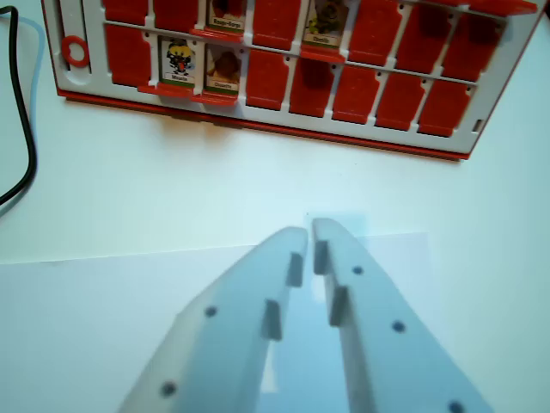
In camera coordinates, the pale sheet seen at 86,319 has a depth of 18 centimetres.
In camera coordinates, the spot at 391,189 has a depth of 23 centimetres.
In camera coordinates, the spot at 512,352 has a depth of 20 centimetres.
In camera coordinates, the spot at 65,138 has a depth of 22 centimetres.
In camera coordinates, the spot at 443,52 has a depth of 19 centimetres.
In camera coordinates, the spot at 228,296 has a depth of 7 centimetres.
